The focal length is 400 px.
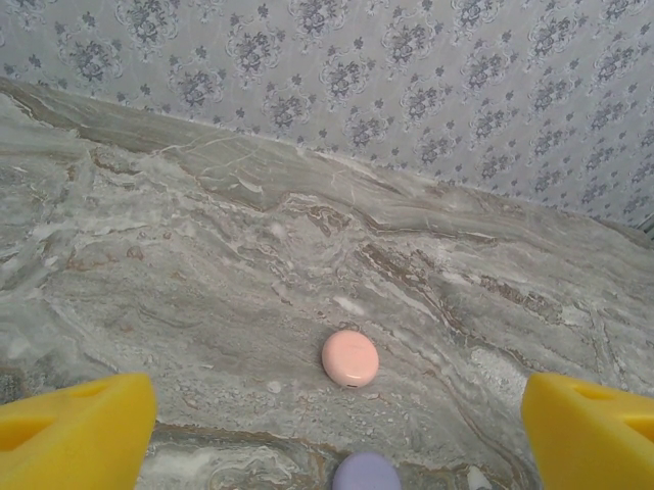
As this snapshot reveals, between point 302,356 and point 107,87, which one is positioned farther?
point 107,87

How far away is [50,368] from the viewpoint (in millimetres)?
266

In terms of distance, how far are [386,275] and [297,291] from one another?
0.362 feet

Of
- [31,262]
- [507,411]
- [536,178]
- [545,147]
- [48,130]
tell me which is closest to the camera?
[31,262]

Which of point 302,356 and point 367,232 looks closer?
point 302,356

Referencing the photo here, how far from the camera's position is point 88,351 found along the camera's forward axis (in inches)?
11.07

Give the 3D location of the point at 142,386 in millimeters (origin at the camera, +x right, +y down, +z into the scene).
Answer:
(-41, 32, 89)

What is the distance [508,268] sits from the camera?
530 mm

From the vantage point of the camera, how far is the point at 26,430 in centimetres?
6.7

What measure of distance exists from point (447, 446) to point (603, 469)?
29.9 centimetres

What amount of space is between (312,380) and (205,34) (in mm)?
412

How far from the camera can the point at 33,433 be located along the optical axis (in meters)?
0.067

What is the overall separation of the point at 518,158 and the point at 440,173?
0.127 m

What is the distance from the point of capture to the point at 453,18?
1.559 feet

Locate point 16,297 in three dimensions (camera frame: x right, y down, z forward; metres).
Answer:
(-0.224, 0.038, 0.288)

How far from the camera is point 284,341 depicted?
343mm

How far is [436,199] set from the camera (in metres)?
0.586

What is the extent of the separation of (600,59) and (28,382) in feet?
2.325

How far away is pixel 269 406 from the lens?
301mm

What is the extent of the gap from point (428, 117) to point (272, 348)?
1.315 ft

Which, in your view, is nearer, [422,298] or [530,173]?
[422,298]

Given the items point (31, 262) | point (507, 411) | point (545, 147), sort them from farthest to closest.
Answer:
point (545, 147)
point (507, 411)
point (31, 262)

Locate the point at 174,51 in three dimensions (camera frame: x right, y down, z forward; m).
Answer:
(-0.183, -0.236, 0.484)
